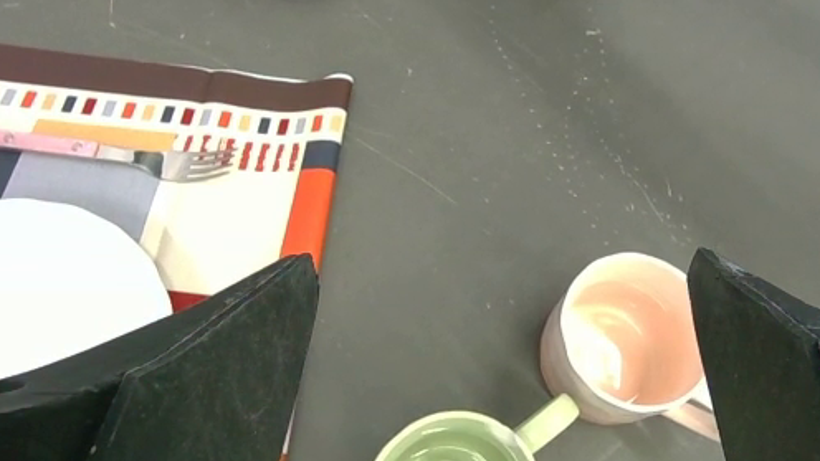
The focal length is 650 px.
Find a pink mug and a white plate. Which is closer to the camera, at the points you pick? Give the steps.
Pink mug: at (617, 349), depth ≈ 43.0 cm
White plate: at (55, 283), depth ≈ 39.0 cm
Compare the depths: 39.0 < 43.0
Closer: white plate
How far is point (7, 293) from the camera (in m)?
0.39
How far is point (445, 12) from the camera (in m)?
0.54
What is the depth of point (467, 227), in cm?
46.0
